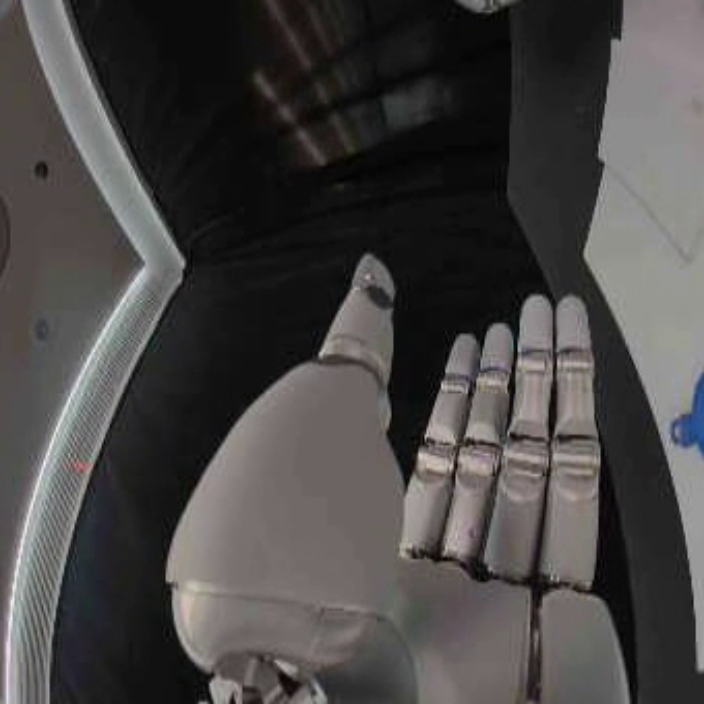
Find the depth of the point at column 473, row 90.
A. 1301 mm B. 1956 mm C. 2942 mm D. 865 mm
D
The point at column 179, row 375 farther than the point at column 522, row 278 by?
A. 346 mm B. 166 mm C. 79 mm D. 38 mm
A
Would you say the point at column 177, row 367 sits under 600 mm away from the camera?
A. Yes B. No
B
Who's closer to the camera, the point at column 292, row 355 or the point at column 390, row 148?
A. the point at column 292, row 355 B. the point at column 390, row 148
A
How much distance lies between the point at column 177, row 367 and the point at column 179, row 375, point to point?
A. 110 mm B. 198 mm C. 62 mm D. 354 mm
C
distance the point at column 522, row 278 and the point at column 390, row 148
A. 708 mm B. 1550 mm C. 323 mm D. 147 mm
A
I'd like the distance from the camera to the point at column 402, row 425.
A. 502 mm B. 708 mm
B
